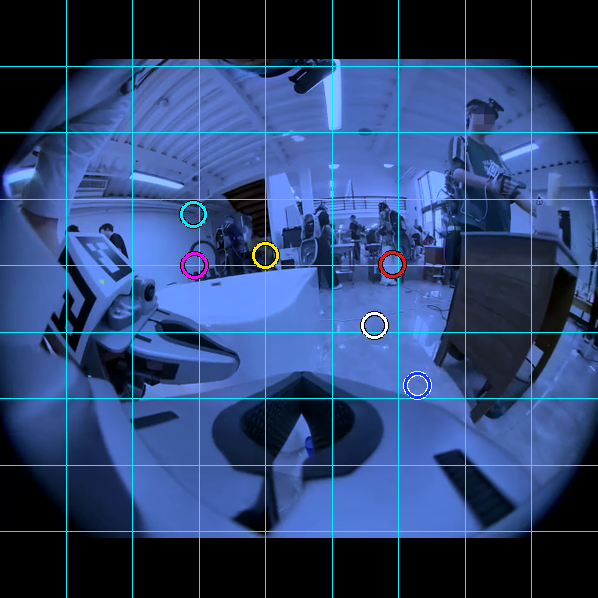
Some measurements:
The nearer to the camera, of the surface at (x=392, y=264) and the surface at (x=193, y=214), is the surface at (x=392, y=264).
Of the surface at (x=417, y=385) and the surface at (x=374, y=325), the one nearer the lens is the surface at (x=417, y=385).
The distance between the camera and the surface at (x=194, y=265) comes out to 372 cm.
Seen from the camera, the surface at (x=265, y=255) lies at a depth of 322 cm.
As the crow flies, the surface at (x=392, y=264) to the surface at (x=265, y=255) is 269 cm.
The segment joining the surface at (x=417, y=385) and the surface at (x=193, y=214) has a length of 588 cm.
